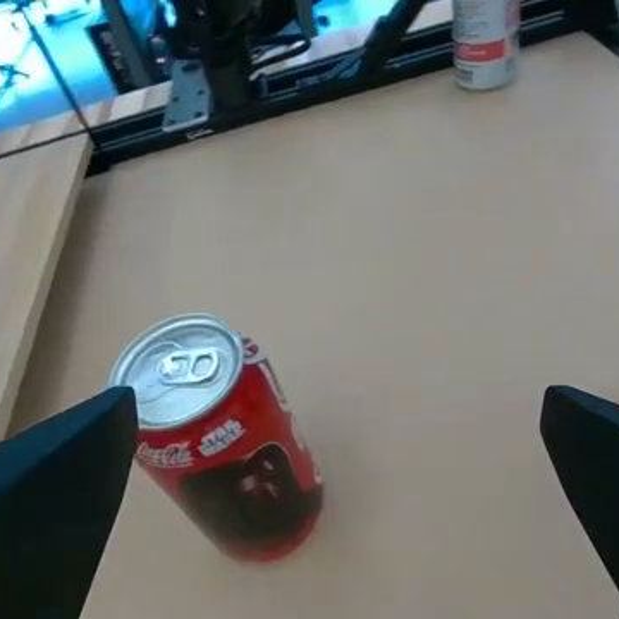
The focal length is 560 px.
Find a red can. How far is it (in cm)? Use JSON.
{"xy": [224, 456], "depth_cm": 21.0}
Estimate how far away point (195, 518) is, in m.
0.247
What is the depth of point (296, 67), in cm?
64.6
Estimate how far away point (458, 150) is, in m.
0.505
